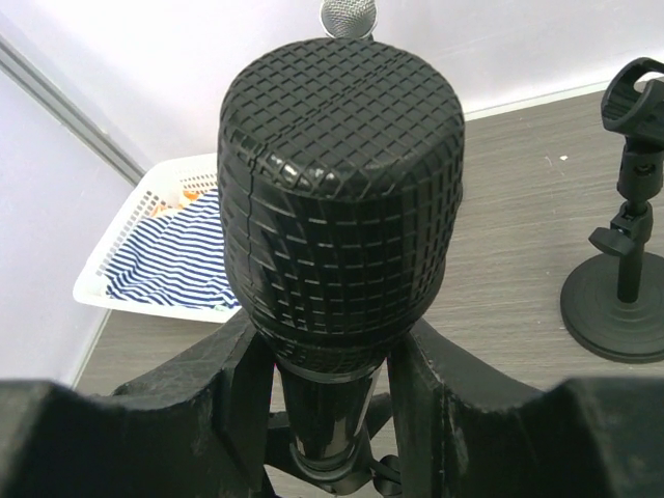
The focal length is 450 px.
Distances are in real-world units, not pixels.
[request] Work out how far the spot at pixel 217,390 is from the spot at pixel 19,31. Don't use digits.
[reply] eighty-five centimetres
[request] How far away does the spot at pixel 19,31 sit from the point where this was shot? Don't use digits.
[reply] seventy centimetres
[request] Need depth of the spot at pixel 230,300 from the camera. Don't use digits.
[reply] fifty-five centimetres
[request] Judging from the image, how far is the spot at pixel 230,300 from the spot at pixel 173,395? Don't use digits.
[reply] forty-nine centimetres
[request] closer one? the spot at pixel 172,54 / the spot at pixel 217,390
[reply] the spot at pixel 217,390
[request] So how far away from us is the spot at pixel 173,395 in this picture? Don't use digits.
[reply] seven centimetres
